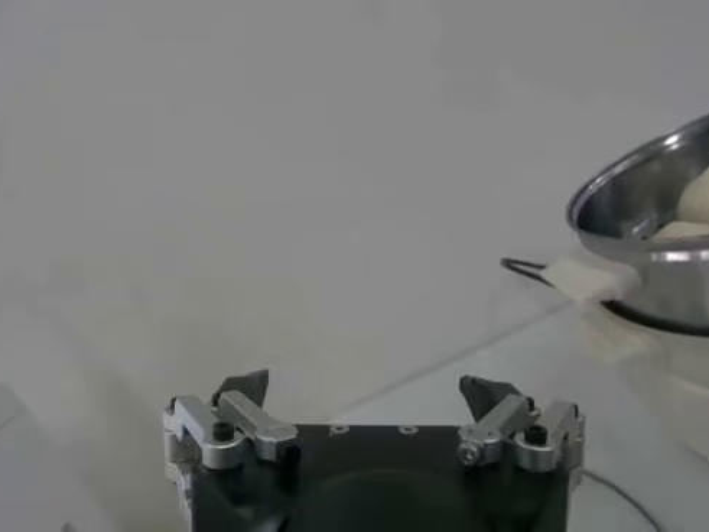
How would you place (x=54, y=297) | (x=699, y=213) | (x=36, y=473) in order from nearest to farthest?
(x=699, y=213), (x=36, y=473), (x=54, y=297)

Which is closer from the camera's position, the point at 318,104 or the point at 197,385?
the point at 318,104

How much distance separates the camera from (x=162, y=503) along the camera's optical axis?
2.589 feet

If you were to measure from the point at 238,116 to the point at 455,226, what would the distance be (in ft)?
1.102

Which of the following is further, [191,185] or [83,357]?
[83,357]

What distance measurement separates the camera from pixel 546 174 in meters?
0.673

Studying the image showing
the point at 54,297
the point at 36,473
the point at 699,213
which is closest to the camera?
the point at 699,213

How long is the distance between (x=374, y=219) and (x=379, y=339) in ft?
0.609

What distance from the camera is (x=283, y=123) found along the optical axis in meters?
0.634

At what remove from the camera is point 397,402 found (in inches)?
27.98

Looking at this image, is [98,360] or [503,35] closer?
[503,35]

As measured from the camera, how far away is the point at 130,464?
0.768 meters

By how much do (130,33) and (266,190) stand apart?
0.849 feet

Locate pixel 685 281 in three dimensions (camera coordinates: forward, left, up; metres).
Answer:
(0.337, -0.231, -0.011)

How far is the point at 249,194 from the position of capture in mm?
657

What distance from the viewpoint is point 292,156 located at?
646mm

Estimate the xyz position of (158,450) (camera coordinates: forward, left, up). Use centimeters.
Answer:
(76.2, 32.2, -30.1)

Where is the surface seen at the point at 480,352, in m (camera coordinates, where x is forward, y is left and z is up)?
(0.735, -0.192, -0.132)

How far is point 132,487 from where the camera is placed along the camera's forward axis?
0.780 m

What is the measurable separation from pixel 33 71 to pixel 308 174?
0.379 metres

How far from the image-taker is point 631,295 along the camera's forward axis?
0.376m

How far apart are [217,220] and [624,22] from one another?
601 millimetres

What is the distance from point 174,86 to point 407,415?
0.547m
